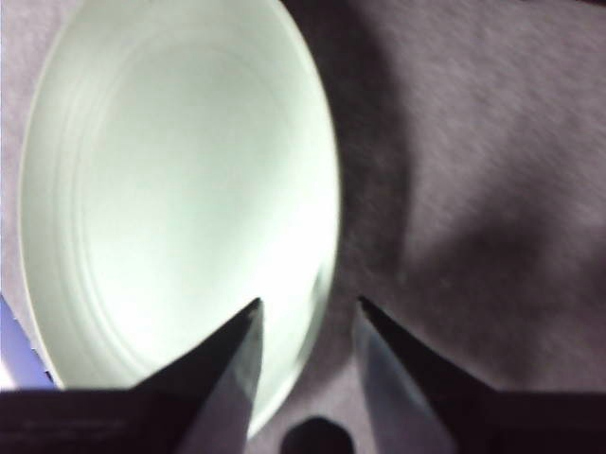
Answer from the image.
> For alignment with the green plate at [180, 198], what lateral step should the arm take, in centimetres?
left 6.1 cm
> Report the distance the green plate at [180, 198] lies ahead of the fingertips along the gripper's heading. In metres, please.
around 0.076 m
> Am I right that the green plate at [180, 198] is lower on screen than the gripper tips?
no
